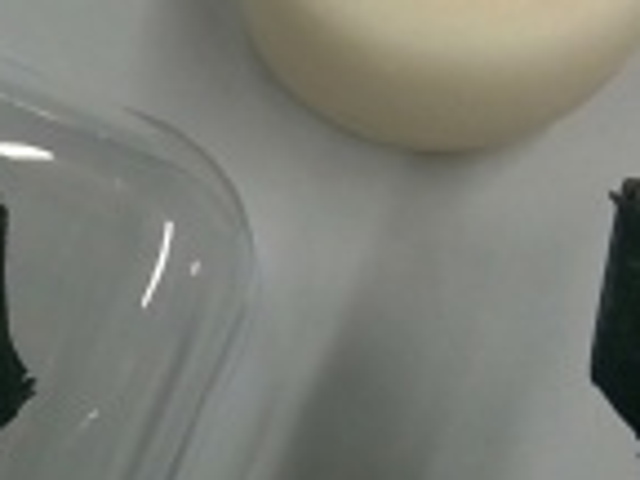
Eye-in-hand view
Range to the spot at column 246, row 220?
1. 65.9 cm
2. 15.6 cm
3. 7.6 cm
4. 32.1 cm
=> 2.
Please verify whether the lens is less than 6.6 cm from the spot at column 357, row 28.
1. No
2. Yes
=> 1.
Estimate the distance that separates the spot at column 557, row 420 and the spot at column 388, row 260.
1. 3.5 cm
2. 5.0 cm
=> 1.
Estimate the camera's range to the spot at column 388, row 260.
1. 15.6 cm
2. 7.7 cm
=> 1.
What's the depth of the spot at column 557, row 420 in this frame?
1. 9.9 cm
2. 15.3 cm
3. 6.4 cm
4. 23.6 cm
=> 2.
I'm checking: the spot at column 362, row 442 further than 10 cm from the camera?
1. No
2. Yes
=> 2.
